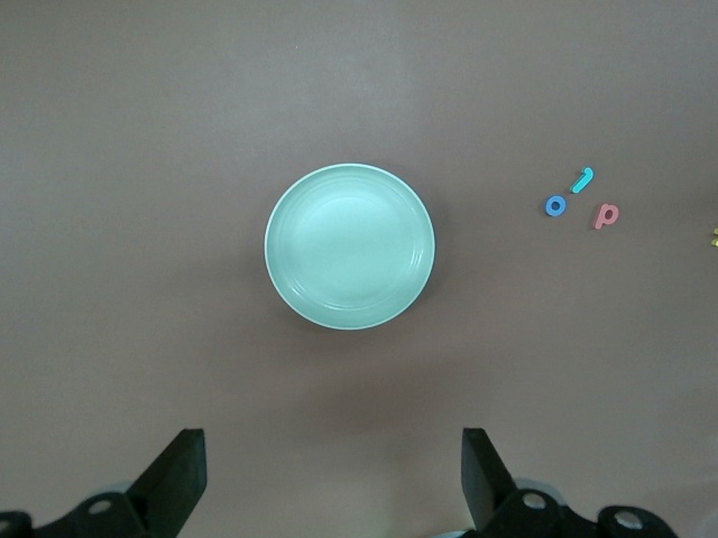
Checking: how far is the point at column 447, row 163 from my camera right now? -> Roughly 51.2 centimeters.
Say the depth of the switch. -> The camera can't see the switch from here.
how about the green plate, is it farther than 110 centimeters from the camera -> No.
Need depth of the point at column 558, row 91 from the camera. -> Looks like 49.8 centimeters.
